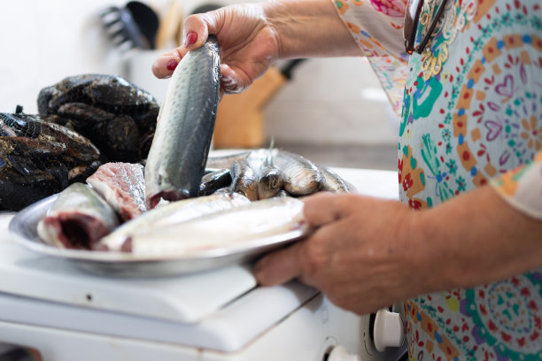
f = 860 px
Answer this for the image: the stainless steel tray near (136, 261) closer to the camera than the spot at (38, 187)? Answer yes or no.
yes
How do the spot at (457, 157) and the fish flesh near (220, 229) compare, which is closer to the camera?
fish flesh near (220, 229)
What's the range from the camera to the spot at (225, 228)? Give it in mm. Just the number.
991
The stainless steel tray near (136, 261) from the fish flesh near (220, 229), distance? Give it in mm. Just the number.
108
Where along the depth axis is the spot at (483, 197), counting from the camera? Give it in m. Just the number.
0.972
